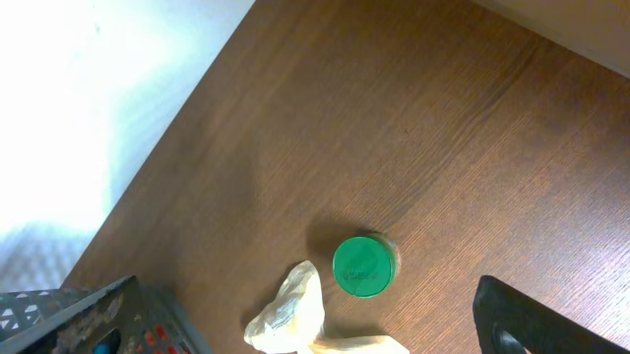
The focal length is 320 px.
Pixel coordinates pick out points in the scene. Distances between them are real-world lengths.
distance from the spot at (599,271) to the spot at (507,233) is roughly 9.0 cm
The depth of the spot at (480,71) exceeds that of the spot at (599,271) by 6.9 cm.
Along the camera's viewing axis, the spot at (260,329) is 41.4 cm out.
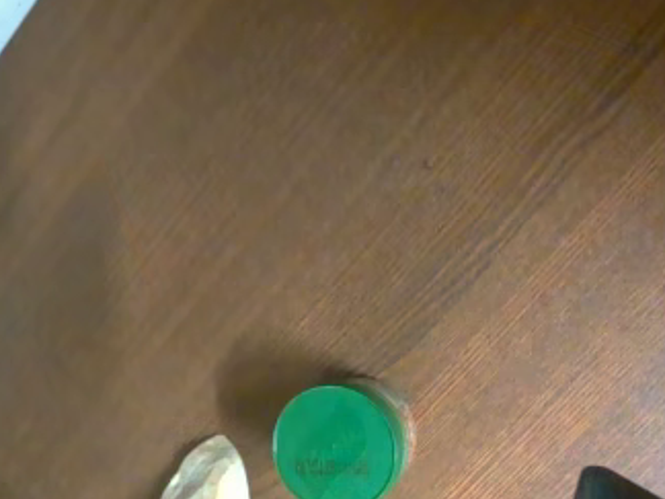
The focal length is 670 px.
distance from the spot at (317,91) to the spot at (565,54) is roughly 15.6 cm
Along the camera's viewing axis, the spot at (466,430) is 41.5 cm out.
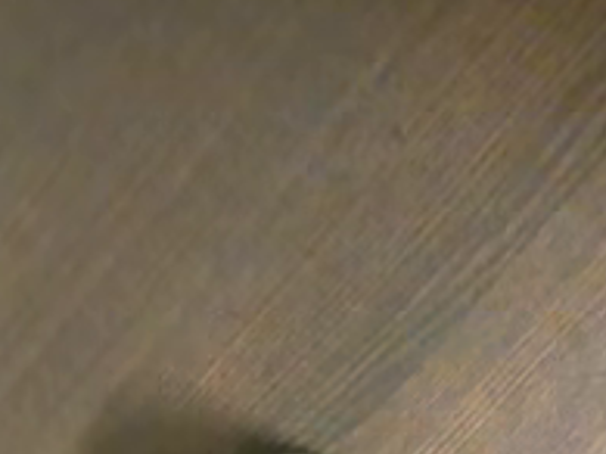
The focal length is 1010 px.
distance from the spot at (486,231) to the spot at (76,191) is roughly 18.5 cm
Along the camera's viewing axis, the spot at (219,237) is 45.4 cm out.
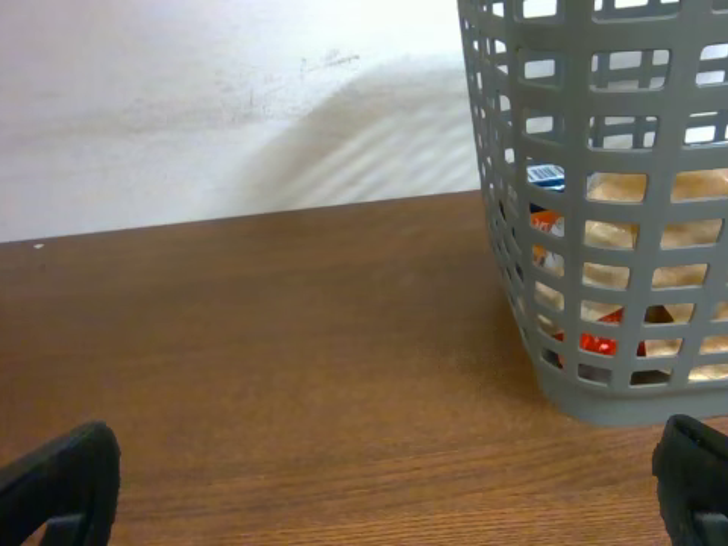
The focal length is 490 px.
distance from the spot at (269,199) to the spot at (294,342) is roughly 28.2 cm
Along the camera's viewing axis, the spot at (232,111) is 58.2 cm out.
